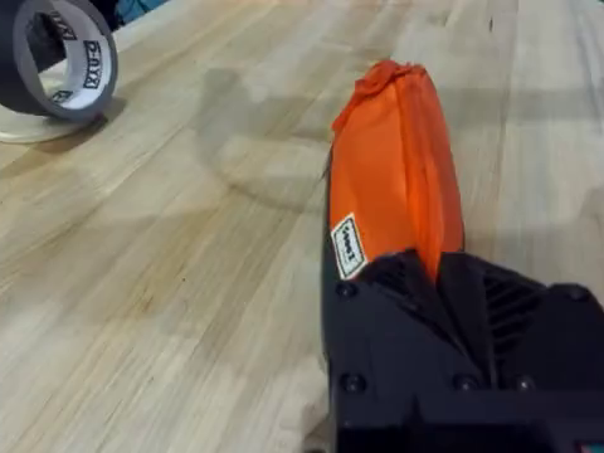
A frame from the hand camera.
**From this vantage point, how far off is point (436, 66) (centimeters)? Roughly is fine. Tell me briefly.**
The camera sees point (436, 66) at a depth of 52 cm.

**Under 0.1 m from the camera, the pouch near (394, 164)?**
no

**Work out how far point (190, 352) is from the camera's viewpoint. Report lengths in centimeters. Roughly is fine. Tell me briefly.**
Along the camera's viewing axis, point (190, 352) is 25 cm out.

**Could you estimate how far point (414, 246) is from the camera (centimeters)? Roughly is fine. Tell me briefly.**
In camera coordinates, point (414, 246) has a depth of 21 cm.

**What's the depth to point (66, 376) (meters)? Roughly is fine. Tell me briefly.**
From the lens, point (66, 376) is about 0.24 m away.

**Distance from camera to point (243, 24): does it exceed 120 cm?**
no

